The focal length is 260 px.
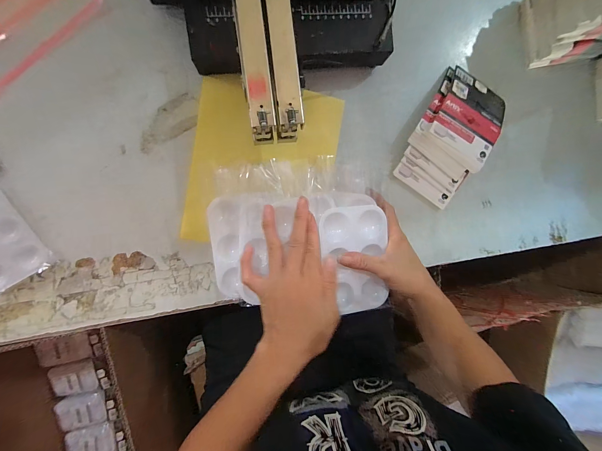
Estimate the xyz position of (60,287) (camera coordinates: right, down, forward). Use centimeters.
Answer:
(-32.2, 8.4, 34.8)

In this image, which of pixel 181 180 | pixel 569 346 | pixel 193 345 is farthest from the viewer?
pixel 569 346

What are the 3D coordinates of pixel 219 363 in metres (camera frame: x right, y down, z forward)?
(-0.142, 0.242, 0.456)

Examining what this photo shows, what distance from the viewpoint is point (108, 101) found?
33.4 centimetres

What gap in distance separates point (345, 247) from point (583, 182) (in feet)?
1.537

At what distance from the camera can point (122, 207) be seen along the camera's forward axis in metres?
0.349

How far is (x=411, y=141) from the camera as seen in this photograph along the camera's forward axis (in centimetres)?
38.3

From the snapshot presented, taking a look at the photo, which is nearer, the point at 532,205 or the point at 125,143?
the point at 125,143

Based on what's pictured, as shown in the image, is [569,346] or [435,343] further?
[569,346]

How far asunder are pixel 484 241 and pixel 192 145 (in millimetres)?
481

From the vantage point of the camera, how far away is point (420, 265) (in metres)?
0.306

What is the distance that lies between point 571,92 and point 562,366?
84.2cm

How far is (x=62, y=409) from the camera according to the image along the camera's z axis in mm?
709

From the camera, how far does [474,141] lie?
38.1 cm

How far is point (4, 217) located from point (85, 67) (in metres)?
0.214

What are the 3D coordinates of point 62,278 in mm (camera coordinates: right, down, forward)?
(-318, 71, 347)

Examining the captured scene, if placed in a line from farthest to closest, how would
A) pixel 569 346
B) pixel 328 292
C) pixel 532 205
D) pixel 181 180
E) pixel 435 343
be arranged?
pixel 569 346 → pixel 532 205 → pixel 181 180 → pixel 435 343 → pixel 328 292

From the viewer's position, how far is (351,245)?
300 mm

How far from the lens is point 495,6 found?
0.406 m

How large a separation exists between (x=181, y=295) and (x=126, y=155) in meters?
0.204

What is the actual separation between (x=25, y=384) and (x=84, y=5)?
0.871 metres

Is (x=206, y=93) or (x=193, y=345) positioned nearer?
(x=206, y=93)

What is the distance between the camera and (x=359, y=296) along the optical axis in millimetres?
307
